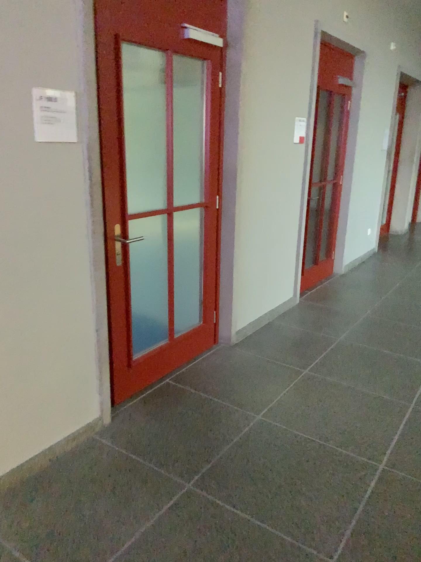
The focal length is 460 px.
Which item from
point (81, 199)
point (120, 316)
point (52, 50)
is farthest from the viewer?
point (120, 316)

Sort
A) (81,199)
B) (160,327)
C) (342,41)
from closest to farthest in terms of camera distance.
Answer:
(81,199), (160,327), (342,41)

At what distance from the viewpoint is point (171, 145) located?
3.18 m

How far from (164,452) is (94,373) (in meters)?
0.55

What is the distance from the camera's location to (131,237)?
2.65 meters

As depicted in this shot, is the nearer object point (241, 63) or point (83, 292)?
point (83, 292)

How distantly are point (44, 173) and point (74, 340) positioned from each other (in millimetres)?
819

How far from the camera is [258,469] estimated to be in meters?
2.22

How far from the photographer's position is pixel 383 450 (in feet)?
7.75

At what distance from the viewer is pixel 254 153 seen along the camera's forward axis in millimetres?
3432

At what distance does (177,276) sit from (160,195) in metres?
0.69

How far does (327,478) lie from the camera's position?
85.5 inches

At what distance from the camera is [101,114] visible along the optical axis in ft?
7.46

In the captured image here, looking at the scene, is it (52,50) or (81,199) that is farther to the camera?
(81,199)

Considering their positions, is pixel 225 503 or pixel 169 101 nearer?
pixel 225 503

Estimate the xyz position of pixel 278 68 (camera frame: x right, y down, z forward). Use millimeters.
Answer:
(522, -1566, 3520)

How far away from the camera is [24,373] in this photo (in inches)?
81.5

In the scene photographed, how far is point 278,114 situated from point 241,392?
7.07 feet

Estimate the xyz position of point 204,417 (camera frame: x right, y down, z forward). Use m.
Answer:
(-0.03, 0.81, 2.64)

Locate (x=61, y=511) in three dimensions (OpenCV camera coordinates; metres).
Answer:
(-0.62, 0.99, 1.95)

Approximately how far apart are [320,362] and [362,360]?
1.02 feet

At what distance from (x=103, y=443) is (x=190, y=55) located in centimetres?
221

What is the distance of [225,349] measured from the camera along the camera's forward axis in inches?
138
